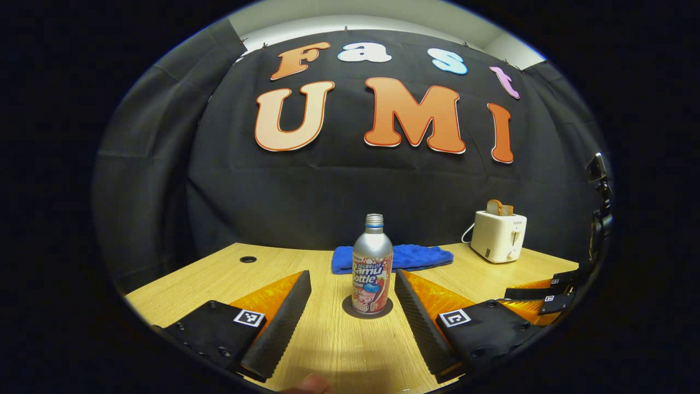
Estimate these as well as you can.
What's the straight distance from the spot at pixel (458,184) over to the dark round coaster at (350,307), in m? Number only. 0.555
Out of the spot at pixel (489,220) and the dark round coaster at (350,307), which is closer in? dark round coaster at (350,307)
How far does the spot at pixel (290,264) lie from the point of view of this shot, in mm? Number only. 431
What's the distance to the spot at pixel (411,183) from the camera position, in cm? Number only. 52.1
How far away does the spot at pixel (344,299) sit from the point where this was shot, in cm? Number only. 27.8
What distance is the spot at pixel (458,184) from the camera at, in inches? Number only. 21.0
